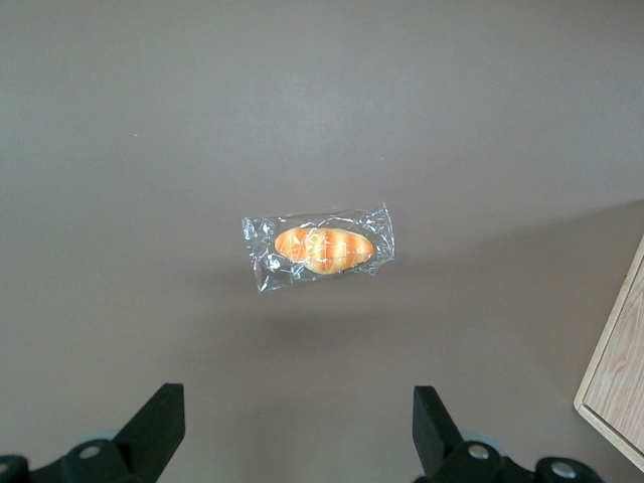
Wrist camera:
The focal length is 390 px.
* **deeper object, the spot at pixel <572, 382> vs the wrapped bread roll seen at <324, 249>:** the spot at pixel <572, 382>
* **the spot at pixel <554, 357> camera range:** 58.1 centimeters
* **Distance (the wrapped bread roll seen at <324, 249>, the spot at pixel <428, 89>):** 25.1 centimeters
